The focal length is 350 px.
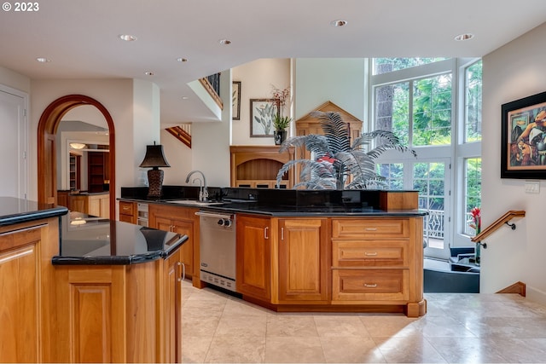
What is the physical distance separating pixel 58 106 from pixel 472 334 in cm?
508

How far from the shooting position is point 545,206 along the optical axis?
2.99 metres

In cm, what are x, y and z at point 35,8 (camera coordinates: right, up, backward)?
(-171, 126, -251)

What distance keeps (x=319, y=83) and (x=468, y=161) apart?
3288 mm

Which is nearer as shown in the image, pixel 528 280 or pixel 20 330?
pixel 20 330

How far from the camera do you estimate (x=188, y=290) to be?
11.4 ft

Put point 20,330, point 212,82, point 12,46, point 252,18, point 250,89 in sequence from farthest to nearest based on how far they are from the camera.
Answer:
point 250,89 → point 212,82 → point 12,46 → point 252,18 → point 20,330

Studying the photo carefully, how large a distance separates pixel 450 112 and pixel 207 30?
532 centimetres

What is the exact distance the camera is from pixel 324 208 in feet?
10.7

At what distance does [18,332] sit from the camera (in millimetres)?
1247

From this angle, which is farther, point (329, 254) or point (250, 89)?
point (250, 89)

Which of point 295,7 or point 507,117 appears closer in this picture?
point 295,7

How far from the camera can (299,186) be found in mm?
4746

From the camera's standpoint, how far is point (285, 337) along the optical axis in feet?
8.05

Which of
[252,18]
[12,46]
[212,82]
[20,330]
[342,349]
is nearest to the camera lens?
[20,330]

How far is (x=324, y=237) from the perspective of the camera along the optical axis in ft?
9.26

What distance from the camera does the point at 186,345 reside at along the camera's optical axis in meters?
2.30

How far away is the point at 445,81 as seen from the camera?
261 inches

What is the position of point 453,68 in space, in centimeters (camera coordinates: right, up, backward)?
(336, 211, -646)

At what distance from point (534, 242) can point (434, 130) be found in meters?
4.01

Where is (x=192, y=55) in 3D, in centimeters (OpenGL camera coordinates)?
(-84, 131, -360)

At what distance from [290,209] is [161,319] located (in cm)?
192

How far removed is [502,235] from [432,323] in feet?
5.07
